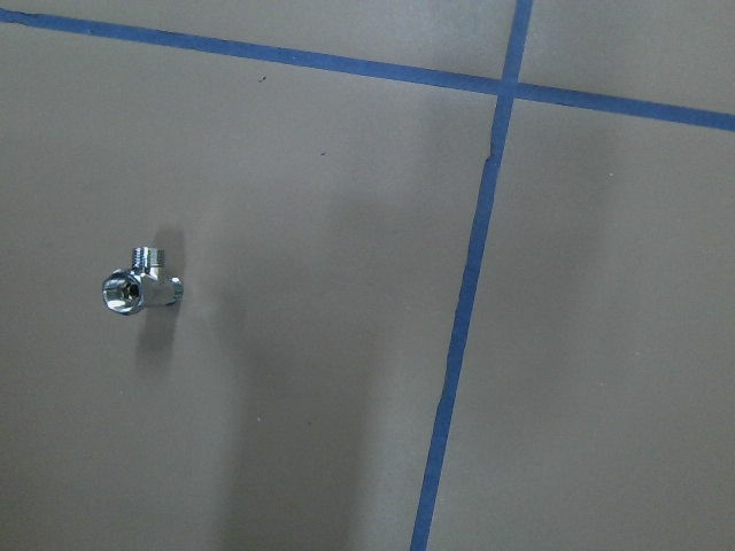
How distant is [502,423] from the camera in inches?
13.41

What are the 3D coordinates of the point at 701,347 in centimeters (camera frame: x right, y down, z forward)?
(20.6, 4.6, 32.9)

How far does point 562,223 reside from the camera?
338mm

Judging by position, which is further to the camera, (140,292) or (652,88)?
(652,88)

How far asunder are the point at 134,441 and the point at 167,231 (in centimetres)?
14.6

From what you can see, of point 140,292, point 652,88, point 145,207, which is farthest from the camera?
point 145,207

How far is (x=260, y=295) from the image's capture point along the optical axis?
35.6 centimetres

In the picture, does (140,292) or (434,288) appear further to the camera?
(434,288)

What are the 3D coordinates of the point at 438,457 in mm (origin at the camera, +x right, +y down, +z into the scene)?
(45, 119, 344)

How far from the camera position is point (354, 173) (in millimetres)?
351

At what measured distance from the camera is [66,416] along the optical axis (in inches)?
14.51

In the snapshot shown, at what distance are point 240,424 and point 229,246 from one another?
0.394 feet

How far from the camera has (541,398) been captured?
33.8 centimetres

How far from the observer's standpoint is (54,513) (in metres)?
0.369

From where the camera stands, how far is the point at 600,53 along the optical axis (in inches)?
13.25

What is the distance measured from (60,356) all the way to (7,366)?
0.134 feet

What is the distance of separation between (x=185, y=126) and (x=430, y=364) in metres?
0.230

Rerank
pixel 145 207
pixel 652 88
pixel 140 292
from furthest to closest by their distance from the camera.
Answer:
pixel 145 207 → pixel 652 88 → pixel 140 292

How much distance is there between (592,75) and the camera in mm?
337

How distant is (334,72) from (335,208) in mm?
90

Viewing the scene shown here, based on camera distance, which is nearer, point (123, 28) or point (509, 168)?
point (509, 168)

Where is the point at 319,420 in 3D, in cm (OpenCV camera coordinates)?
(-3.3, 9.7, 35.2)

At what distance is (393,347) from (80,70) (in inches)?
11.39
